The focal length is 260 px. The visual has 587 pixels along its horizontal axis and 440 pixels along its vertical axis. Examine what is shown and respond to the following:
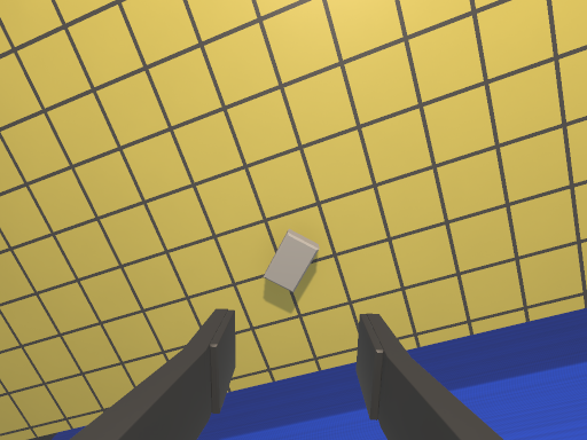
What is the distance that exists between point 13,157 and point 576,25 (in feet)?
1.320

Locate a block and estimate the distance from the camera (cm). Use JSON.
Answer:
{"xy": [291, 260], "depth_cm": 19.4}

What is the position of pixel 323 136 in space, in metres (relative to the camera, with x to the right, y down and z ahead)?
(0.022, -0.059, 0.187)

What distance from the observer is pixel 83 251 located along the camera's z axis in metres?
0.218

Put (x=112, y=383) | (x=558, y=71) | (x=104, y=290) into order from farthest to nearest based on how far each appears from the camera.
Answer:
(x=112, y=383)
(x=104, y=290)
(x=558, y=71)

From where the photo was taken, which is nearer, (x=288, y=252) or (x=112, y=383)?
(x=288, y=252)

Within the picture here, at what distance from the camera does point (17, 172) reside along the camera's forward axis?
0.678ft

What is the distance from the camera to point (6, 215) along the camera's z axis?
0.215 metres

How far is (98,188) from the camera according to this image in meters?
0.205

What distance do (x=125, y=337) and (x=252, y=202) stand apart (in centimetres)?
17.1

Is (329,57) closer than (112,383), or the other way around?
(329,57)

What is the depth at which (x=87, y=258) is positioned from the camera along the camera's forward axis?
0.219 meters

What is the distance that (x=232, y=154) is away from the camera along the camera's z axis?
0.193 meters

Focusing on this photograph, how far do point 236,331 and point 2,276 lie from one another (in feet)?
0.686

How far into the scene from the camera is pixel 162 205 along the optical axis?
0.205 metres

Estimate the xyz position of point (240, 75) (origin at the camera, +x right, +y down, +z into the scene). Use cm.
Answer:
(-3.7, -10.0, 18.1)

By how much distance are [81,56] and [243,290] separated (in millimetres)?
207

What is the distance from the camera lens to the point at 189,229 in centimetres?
20.8
